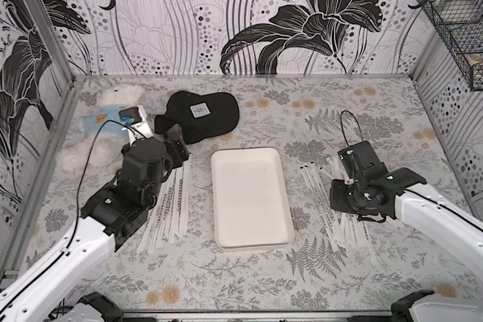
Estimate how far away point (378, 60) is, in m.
1.24
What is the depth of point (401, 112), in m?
1.15
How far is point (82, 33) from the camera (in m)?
1.14
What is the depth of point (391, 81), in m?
1.23
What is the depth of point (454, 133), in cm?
109.1
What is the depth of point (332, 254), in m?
0.87
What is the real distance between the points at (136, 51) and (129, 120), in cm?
59.9
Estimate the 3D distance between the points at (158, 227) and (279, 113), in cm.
49.4
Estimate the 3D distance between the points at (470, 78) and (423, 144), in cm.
35.1
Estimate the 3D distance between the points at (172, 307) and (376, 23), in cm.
96.8
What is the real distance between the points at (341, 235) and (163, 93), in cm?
67.2
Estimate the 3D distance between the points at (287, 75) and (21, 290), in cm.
99.9
